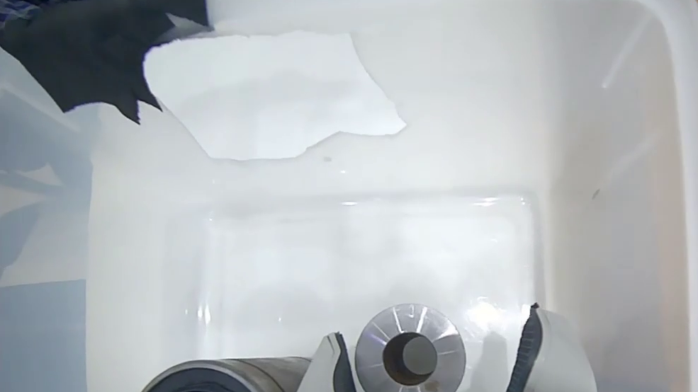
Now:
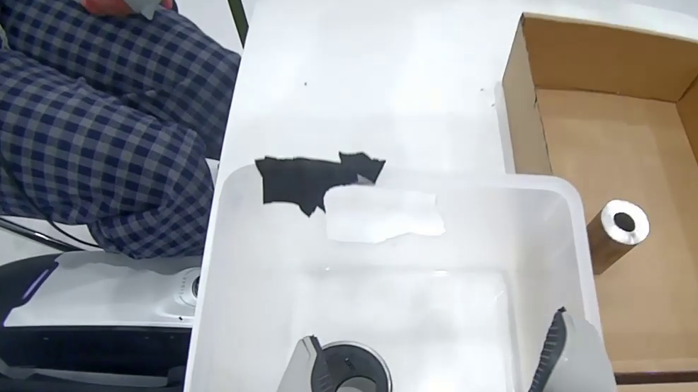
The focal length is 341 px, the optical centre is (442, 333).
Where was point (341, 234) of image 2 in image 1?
[229, 148]
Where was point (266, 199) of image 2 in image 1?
[62, 104]
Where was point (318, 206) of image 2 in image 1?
[142, 102]
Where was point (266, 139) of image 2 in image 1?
hidden
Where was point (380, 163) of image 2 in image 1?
out of view
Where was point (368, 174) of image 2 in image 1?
[186, 8]
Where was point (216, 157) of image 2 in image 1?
hidden
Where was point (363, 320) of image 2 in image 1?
[304, 286]
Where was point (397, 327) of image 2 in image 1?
[355, 296]
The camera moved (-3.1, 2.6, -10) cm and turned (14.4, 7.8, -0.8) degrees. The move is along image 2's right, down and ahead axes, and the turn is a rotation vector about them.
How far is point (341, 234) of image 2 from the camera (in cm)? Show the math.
Match in image 1: (229, 148)
Lens distortion: too large to triangulate
Depth ≈ 23.0 cm
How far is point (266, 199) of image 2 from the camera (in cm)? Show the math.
Match in image 1: (62, 104)
Lens distortion: too large to triangulate
Depth ≈ 19.3 cm
